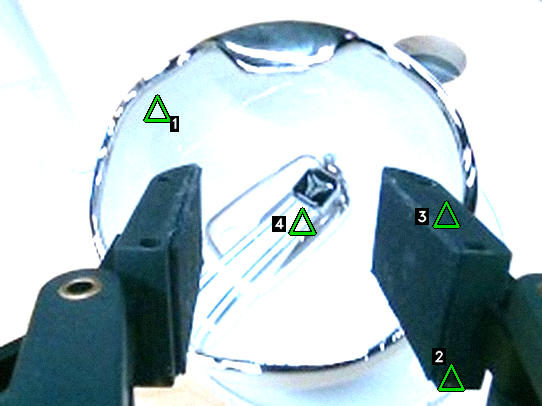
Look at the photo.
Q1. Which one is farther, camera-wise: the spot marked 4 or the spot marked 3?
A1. spot marked 4

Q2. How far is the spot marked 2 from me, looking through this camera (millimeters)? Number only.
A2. 82

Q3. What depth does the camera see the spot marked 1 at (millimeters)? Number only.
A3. 190

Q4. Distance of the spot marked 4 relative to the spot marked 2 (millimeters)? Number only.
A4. 127

